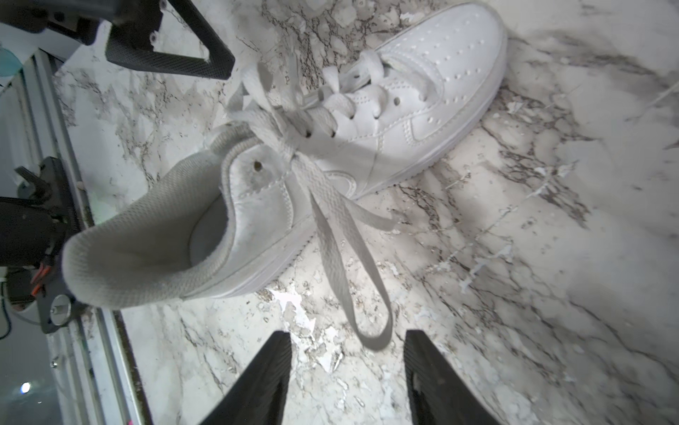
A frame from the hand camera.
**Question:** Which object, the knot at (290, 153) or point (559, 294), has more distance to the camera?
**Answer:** point (559, 294)

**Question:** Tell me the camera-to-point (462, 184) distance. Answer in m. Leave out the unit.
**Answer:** 0.180

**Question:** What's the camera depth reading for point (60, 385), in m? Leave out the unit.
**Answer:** 0.247

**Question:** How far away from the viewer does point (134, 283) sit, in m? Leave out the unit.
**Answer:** 0.121

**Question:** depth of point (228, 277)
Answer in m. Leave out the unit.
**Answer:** 0.135

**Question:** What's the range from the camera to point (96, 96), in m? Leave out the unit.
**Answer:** 0.320

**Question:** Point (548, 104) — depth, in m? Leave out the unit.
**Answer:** 0.173

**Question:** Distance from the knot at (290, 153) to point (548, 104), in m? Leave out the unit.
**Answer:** 0.193

